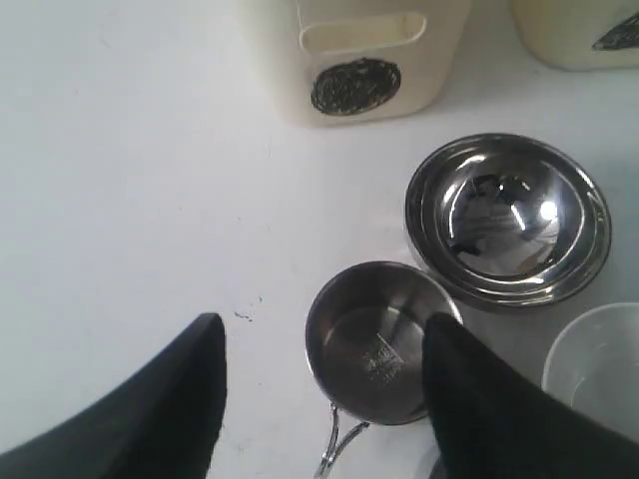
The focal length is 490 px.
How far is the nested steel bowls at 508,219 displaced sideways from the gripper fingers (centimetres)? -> 12.2 to the right
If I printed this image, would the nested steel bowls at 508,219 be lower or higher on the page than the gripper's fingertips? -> higher
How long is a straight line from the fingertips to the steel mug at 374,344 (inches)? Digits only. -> 8.3
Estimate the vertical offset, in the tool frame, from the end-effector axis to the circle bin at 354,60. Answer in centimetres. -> 5.4 up
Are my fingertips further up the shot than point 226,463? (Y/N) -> Y
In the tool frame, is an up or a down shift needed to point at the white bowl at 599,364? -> down
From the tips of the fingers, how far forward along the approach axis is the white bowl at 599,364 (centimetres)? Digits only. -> 15.5
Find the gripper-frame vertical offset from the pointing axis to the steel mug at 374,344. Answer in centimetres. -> 11.9 down
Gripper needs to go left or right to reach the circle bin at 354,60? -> right
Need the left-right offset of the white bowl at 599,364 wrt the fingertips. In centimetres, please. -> 17.2 to the right
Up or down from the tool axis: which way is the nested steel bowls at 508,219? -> down
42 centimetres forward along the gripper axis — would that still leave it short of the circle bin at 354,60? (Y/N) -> N
